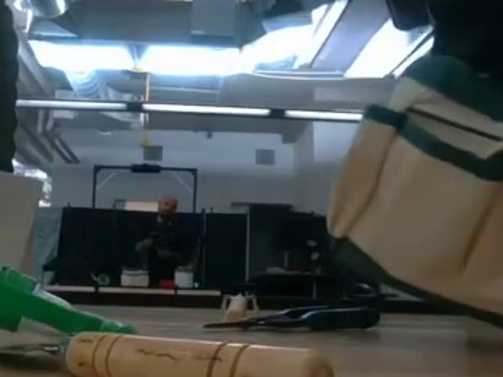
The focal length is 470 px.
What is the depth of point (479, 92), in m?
0.44
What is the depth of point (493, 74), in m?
0.42
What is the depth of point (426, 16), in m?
0.42
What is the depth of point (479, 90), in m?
0.44
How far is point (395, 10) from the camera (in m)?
0.42
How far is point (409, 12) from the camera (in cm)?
42.1
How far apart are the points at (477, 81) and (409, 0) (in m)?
0.11
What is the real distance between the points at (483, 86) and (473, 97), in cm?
1.4
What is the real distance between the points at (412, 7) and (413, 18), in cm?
1.1
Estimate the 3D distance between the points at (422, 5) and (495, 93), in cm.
10.5
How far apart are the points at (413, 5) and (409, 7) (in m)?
0.004
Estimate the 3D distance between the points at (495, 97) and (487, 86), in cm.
1.3
